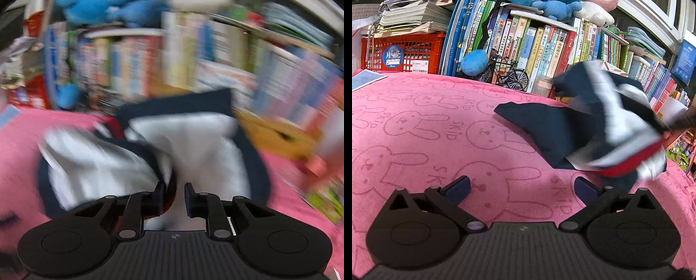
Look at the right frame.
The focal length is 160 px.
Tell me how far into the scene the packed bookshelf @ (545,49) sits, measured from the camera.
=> 41.2 centimetres or so.
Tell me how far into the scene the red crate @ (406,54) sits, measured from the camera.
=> 32.1 centimetres or so.
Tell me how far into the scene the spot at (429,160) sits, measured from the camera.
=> 15.2 centimetres or so.
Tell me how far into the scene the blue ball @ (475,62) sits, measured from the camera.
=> 35.4 centimetres or so.
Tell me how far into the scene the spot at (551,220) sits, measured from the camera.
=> 13.8 centimetres or so.
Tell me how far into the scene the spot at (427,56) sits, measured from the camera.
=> 33.7 centimetres or so.
